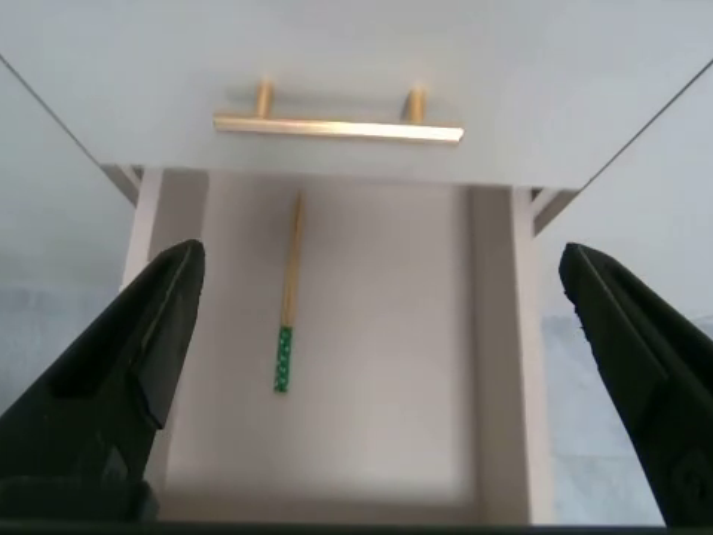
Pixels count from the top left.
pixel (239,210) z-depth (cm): 57.5
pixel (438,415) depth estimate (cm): 52.5
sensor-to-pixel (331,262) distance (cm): 56.8
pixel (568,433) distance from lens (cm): 84.5
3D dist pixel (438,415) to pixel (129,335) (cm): 47.8
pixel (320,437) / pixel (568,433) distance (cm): 53.5
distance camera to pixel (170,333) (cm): 9.9
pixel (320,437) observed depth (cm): 51.5
